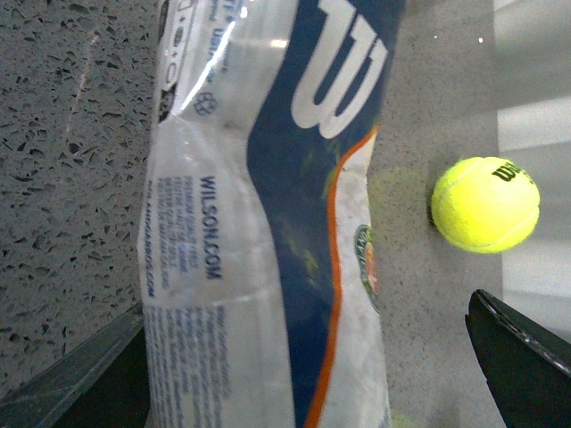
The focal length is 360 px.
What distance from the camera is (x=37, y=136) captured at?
9.5cm

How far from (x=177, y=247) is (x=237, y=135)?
0.025 m

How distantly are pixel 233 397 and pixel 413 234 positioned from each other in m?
0.206

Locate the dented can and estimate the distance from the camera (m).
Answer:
(268, 224), 0.072 m

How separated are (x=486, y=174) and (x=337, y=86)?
0.595ft

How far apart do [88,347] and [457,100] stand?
33.4 cm

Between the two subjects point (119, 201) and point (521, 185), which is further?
point (521, 185)

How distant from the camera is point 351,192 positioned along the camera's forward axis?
0.100 m

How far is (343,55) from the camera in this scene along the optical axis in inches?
3.38

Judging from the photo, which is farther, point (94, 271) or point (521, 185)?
point (521, 185)

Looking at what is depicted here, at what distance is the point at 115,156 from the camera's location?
0.108 m

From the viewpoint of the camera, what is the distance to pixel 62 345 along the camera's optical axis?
3.83 inches

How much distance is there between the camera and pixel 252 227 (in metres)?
0.069

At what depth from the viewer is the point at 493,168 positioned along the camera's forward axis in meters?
0.227

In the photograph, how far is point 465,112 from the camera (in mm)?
326

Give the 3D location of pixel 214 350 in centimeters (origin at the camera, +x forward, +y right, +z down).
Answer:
(6.7, -1.4, 2.5)

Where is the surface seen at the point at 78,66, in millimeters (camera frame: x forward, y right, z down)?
(102, -60, -44)
